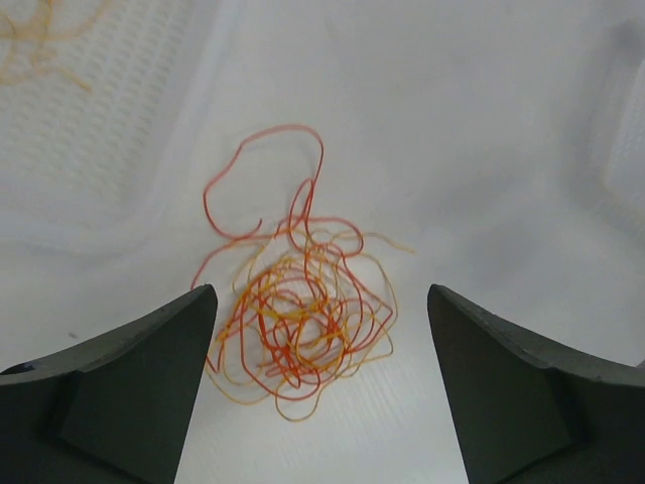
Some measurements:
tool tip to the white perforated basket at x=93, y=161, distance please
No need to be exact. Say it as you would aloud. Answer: nine inches
